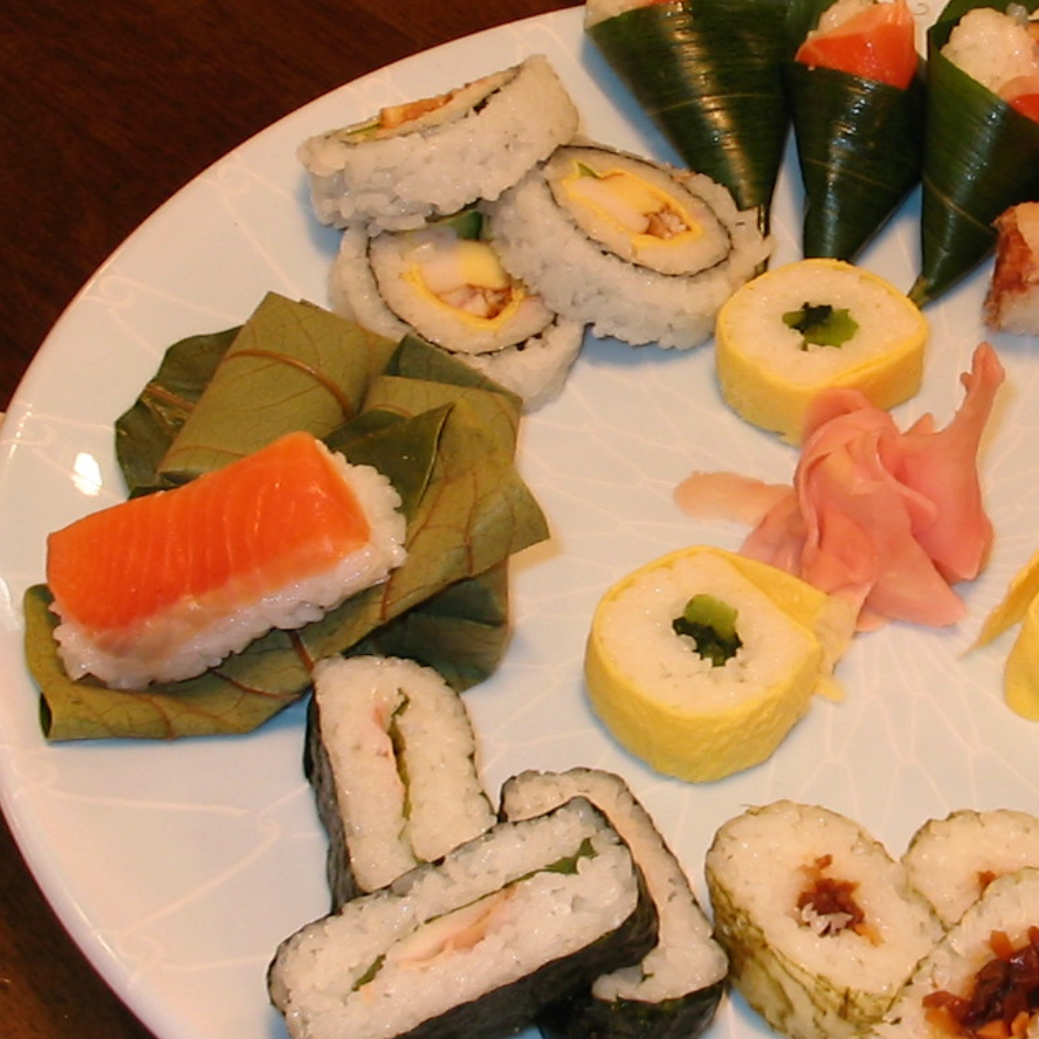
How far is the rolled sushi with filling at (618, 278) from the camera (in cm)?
50.9
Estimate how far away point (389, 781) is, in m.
0.40
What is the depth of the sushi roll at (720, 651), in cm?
42.9
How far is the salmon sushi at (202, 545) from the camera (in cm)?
41.7
